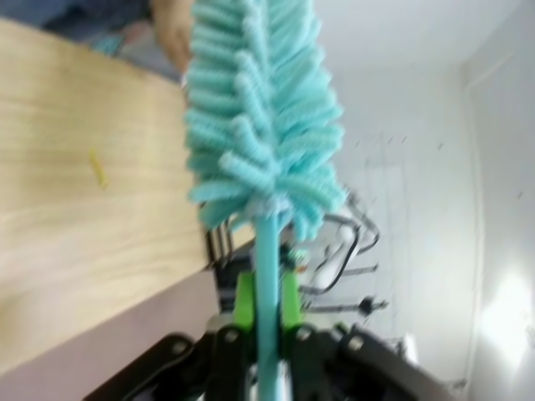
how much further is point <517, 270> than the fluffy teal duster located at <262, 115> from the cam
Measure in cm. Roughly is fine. Roughly 190 centimetres
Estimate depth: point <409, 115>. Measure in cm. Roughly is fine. Roughly 295 centimetres
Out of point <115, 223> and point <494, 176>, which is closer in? Point <115, 223>
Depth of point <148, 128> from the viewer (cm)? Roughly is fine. Roughly 27 centimetres
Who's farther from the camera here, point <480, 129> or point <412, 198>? Point <412, 198>
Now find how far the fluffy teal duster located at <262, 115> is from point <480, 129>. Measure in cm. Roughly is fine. Roughly 313 centimetres
